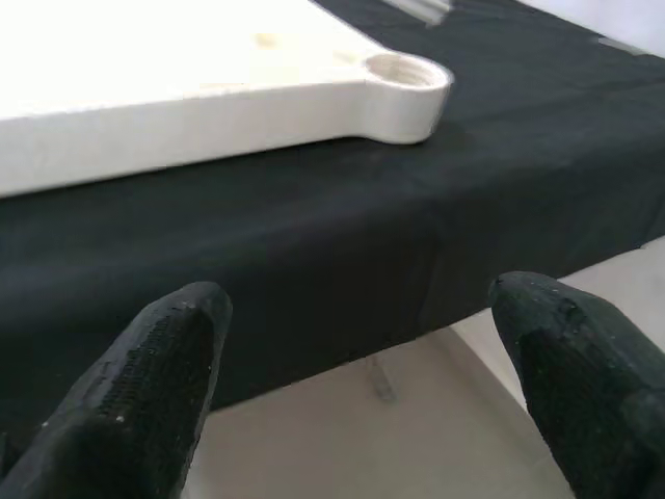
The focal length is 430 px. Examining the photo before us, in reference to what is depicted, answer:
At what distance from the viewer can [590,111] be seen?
0.335 m

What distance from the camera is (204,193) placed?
20.7cm

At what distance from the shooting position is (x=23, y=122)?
0.167 meters

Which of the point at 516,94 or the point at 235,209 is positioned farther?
the point at 516,94

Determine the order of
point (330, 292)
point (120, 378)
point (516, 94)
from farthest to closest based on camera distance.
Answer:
point (516, 94), point (330, 292), point (120, 378)

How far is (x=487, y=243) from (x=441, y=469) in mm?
688

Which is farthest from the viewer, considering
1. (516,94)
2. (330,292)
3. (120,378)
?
(516,94)

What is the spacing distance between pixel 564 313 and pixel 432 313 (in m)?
0.201

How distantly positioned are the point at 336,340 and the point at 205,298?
0.535 feet

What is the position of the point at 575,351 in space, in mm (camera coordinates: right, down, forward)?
(39, 16, 69)

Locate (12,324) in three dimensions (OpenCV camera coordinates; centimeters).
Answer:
(-12.0, 2.7, 15.6)

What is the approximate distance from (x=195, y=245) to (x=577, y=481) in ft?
0.521

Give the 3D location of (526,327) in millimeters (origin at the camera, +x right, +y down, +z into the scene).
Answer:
(36, 15, 81)

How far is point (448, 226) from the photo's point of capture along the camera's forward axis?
0.784ft

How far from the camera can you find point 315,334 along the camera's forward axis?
0.755 feet

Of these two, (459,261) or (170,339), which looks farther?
(459,261)

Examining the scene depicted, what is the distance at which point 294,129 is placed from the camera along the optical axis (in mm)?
233

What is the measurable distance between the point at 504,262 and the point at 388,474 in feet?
2.135

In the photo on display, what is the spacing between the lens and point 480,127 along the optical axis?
0.289 m

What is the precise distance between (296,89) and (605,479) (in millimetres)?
206

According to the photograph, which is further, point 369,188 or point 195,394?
point 369,188

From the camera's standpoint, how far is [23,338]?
0.513 ft

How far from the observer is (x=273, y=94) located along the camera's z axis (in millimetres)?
215
